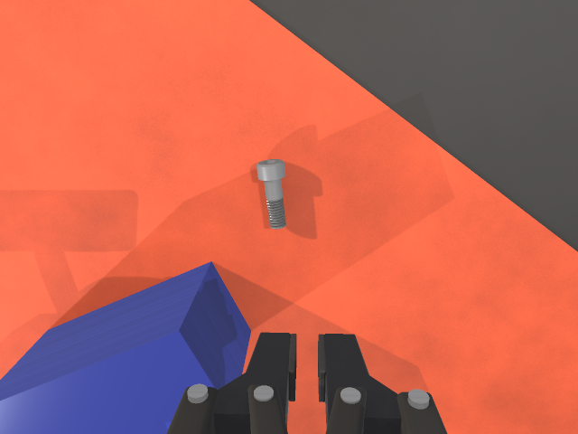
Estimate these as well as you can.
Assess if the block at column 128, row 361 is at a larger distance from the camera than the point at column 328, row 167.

No.

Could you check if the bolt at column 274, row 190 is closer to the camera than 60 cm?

Yes.

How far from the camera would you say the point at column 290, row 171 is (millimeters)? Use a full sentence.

From the lens, the point at column 290, row 171 is about 257 mm away.

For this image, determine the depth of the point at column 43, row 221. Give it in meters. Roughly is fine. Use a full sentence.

The point at column 43, row 221 is at a depth of 0.27 m.

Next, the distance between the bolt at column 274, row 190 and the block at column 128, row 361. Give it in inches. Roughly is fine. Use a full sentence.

The actual distance between the bolt at column 274, row 190 and the block at column 128, row 361 is close to 4 in.

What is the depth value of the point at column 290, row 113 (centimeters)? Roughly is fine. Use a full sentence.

From where the picture was taken, the point at column 290, row 113 is about 25 cm away.

